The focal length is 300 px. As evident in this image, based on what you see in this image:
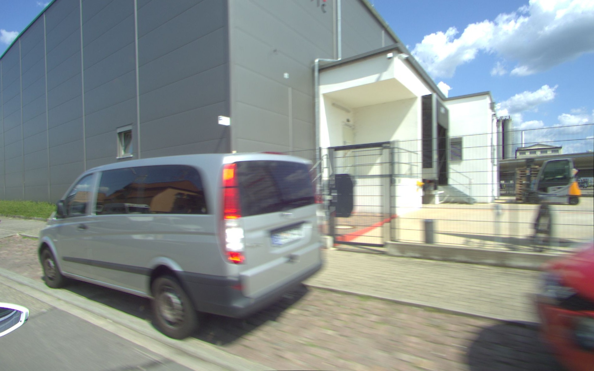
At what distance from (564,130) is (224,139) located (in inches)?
288

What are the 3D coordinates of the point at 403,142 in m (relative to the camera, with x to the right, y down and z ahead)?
(4.58, -1.99, 13.05)

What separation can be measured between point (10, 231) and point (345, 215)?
40.0 feet

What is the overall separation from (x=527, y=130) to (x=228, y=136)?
667cm

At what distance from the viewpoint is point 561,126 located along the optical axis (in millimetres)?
4468

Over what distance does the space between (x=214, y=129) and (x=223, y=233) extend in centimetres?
668

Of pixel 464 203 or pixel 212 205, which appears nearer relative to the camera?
pixel 212 205

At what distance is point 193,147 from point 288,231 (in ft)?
23.3

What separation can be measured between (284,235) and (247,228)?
61 centimetres

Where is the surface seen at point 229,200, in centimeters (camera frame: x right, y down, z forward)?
(-62, 8, 278)

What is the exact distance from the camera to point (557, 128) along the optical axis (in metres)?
4.49

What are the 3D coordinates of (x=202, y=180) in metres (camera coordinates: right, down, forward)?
(-0.90, -0.10, 2.88)

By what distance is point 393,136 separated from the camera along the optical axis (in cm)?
1330

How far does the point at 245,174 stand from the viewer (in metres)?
2.89

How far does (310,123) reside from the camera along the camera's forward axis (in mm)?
11704

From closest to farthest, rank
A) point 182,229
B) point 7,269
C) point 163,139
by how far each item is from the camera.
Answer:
point 182,229 < point 7,269 < point 163,139

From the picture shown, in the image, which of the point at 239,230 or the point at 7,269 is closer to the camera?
the point at 239,230

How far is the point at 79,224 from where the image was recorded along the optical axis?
411cm

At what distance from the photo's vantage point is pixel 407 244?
686cm

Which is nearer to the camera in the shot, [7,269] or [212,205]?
[212,205]

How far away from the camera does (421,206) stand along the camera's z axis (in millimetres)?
13099

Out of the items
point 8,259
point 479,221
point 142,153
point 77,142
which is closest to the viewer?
point 8,259

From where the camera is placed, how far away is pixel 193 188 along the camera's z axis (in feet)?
17.7
